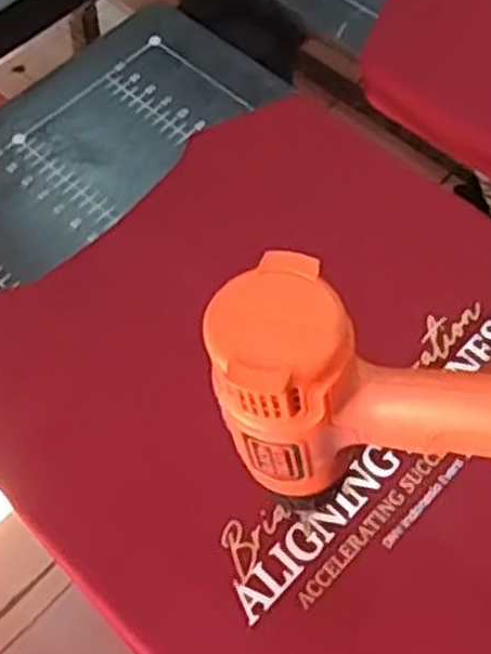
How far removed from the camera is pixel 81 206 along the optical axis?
0.657m

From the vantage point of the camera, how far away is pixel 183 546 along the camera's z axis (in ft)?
1.741

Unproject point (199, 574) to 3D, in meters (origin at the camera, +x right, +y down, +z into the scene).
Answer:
(-0.029, 0.153, 0.523)

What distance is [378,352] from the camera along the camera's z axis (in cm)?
60.5

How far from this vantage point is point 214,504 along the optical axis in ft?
1.793

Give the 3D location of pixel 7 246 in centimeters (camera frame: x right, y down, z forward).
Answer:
(-18.9, -6.4, 64.0)

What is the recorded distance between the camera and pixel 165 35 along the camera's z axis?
2.462 ft

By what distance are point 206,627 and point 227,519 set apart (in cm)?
6.7

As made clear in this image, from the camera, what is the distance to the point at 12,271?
63.0 cm

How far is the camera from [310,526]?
1.770 feet

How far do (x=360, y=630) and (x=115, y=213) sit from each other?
352mm

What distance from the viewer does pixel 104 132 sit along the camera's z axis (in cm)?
69.2

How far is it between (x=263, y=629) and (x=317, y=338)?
0.798ft

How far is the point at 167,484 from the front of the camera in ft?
1.802

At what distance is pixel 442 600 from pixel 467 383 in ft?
0.699

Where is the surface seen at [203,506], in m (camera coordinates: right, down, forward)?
(-0.029, 0.116, 0.545)
